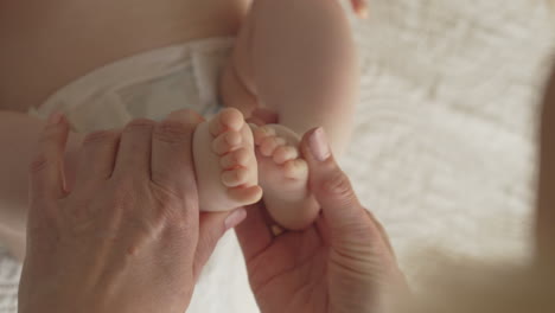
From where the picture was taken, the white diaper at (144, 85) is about fifty-two centimetres away.
